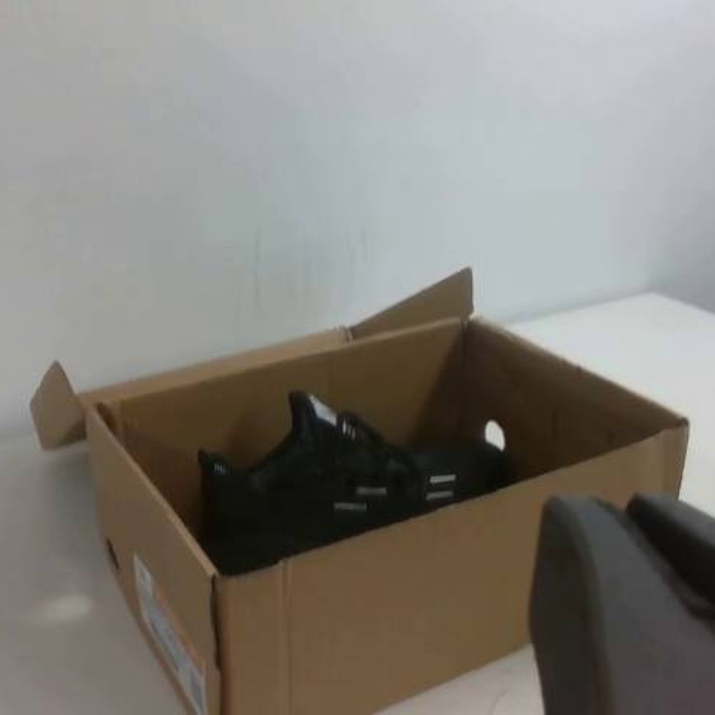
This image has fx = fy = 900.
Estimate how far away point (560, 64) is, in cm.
91.1
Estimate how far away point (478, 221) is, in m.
0.96
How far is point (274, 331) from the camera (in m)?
0.91
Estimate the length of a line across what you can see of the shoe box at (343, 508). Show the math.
Real size ≈ 37.8 cm
Opposite edges: (109, 562), (687, 430)
Size in the image = √((687 - 109)² + (562 - 430)²) = 593 px
